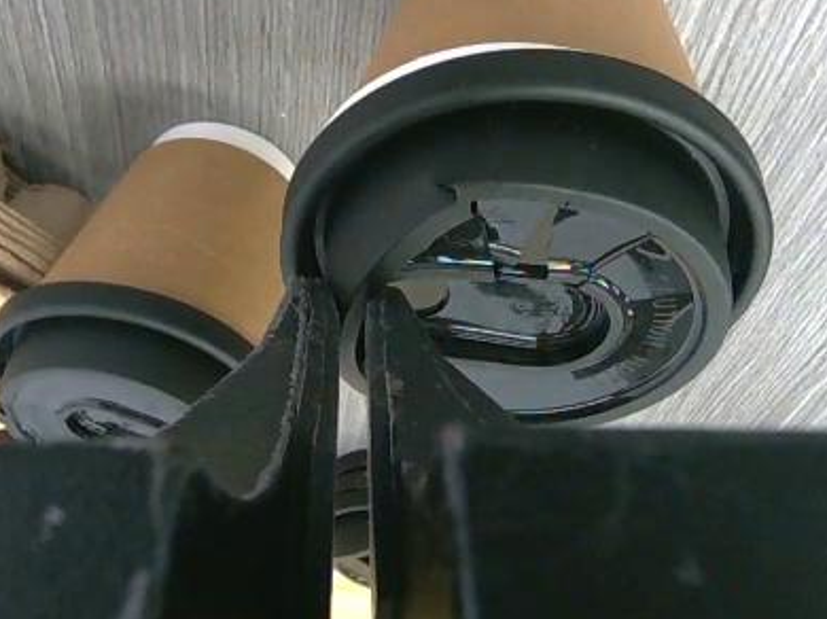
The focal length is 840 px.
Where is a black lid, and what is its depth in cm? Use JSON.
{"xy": [562, 206], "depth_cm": 13.3}
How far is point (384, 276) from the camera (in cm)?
13.5
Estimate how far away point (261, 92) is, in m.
0.273
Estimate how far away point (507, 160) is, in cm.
12.6
